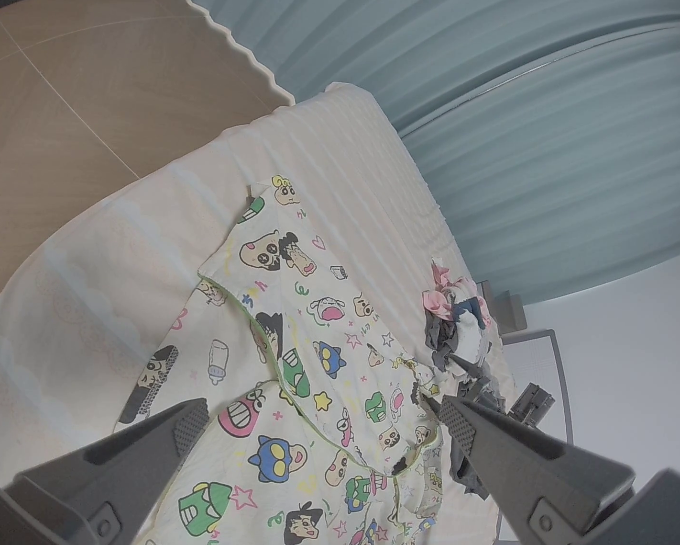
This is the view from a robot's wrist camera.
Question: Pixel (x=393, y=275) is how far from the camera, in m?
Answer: 0.527

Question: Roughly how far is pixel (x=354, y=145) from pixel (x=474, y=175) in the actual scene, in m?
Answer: 1.036

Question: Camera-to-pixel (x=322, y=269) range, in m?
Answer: 0.336

